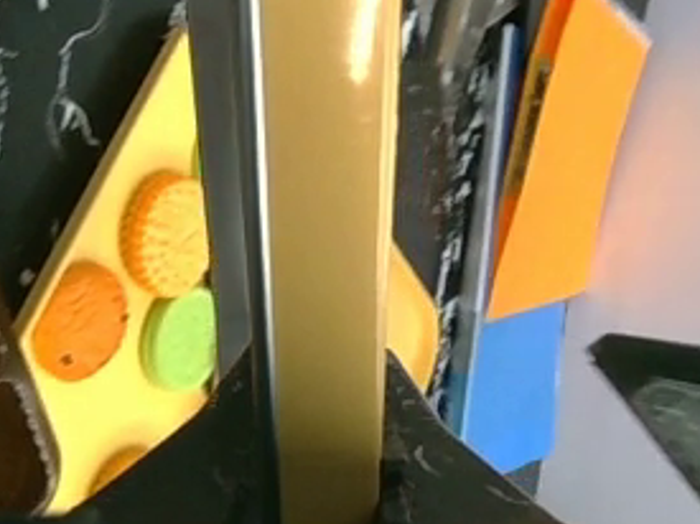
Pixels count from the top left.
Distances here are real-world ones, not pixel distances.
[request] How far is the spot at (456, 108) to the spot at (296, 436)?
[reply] approx. 555 mm
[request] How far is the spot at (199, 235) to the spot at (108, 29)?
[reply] approx. 87 mm
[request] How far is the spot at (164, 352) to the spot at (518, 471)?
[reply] approx. 503 mm
